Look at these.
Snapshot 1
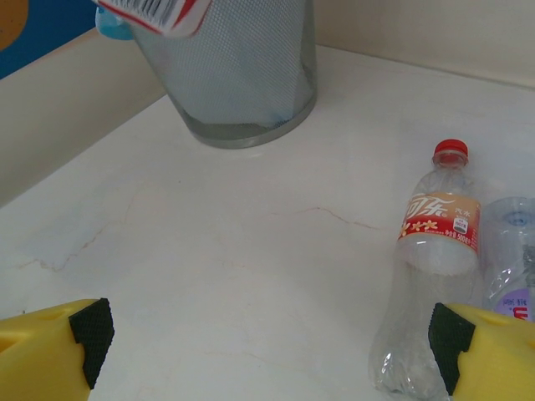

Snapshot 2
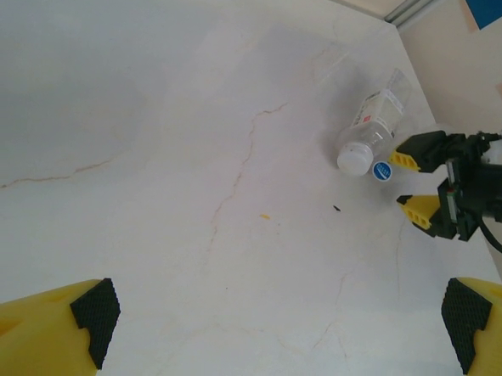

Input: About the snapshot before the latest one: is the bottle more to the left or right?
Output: right
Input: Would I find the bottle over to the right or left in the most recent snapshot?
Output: right
